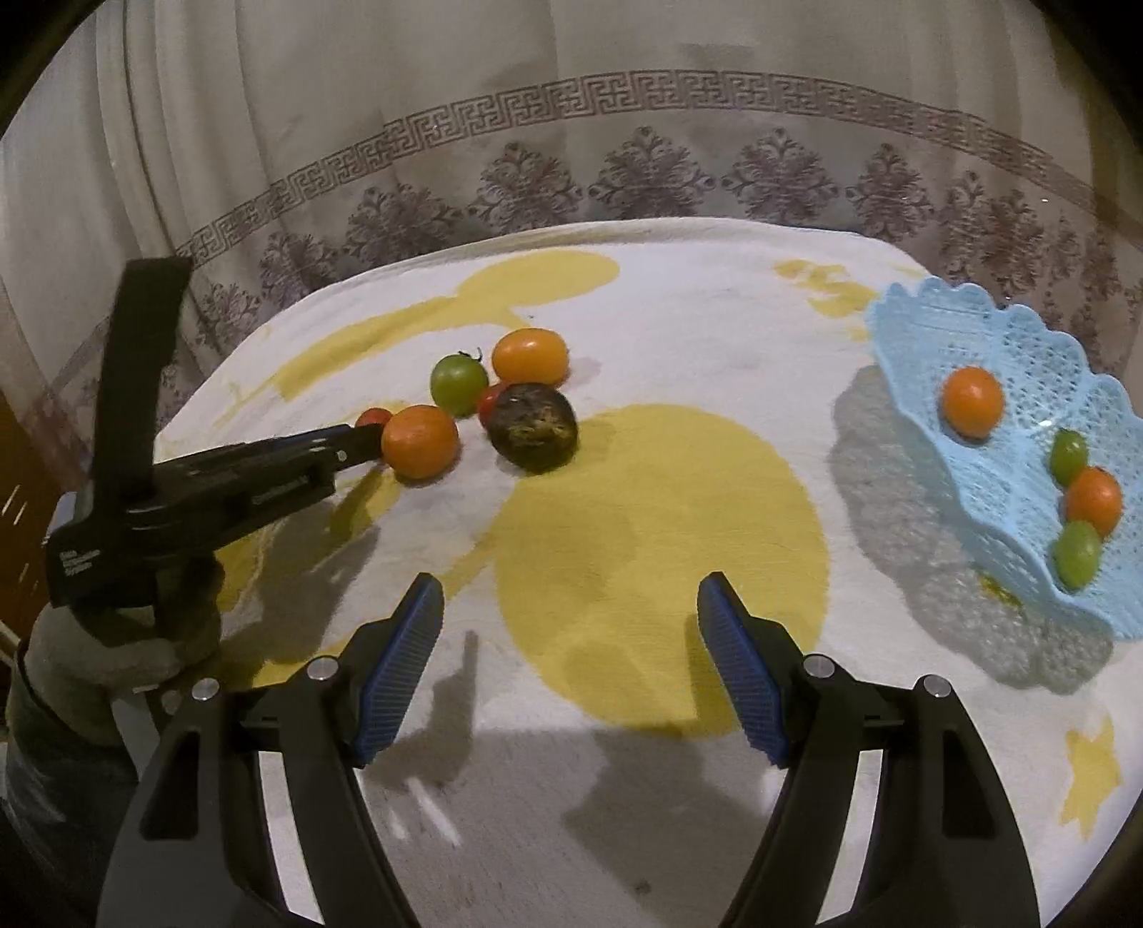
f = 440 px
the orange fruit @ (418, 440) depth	19.8 cm
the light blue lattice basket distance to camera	16.4 cm
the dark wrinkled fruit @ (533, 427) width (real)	4.3 cm
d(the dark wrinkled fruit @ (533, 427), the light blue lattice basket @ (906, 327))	19.4 cm
